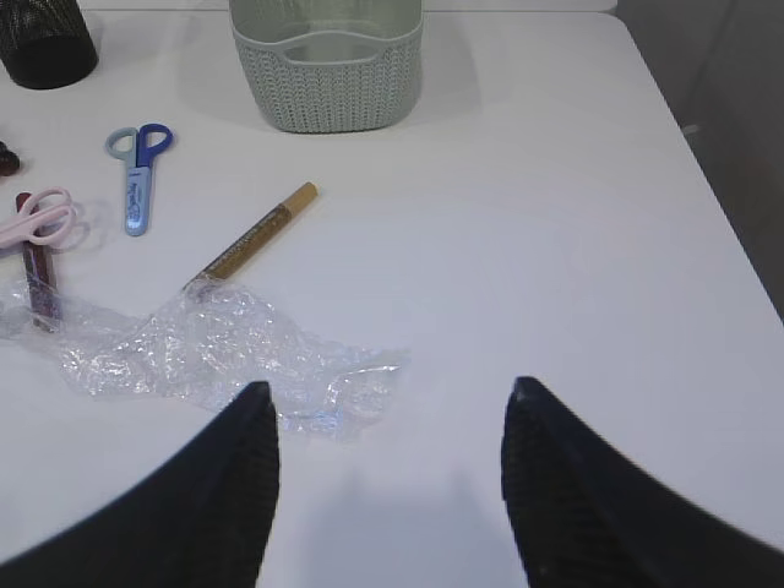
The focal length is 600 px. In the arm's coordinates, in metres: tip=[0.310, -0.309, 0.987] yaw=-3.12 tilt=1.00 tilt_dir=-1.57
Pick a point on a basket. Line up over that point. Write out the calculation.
Basket: pixel (328, 63)
Going straight down, the gripper lands at: (373, 562)
Gap right in the picture ~ -0.034 m
Gap up in the picture ~ 0.339 m
Picture right, in the arm's axes = (cos(yaw), sin(yaw)) = (cos(-3.12), sin(-3.12)) = (-1.000, -0.022)
Picture up, in the arm's axes = (-sin(yaw), cos(yaw)) = (0.022, -1.000)
Move = gap right * picture right + gap up * picture up = -0.034 * (-1.000, -0.022) + 0.339 * (0.022, -1.000) = (0.041, -0.338) m
Goal = tip + move = (0.310, -0.309) + (0.041, -0.338) = (0.351, -0.647) m
Distance to move = sqrt(0.041**2 + (-0.338)**2) = 0.340 m
Lined up before the move (within 0.02 m)? 0.340 >= 0.02, so no
